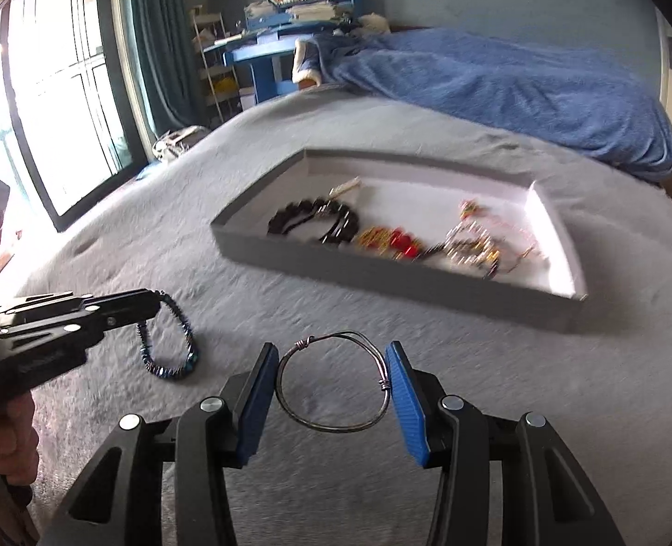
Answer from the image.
Operator: how far past the grey bedspread seen at column 379, row 509 is the rumpled blue blanket seen at column 494, row 88, depth-wise
[m]
Robot: 0.518
Operator: how far past the grey tray seen at column 403, row 282 is the point at column 346, row 152, depth-wise
[m]
Robot: 0.145
Operator: how far past the point at column 309, row 323 is the point at column 261, row 271, depth-wise
[m]
Robot: 0.040
